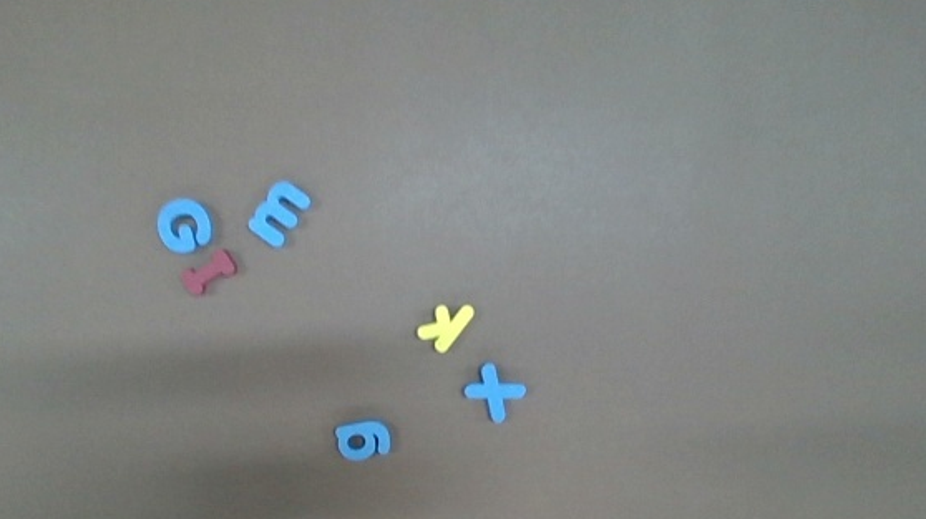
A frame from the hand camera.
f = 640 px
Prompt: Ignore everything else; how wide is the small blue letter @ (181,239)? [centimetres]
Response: 3.2

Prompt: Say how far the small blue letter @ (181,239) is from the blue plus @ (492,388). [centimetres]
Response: 20.9

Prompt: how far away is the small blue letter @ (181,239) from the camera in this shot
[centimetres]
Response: 38.5

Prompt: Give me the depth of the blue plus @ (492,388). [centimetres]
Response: 39.7

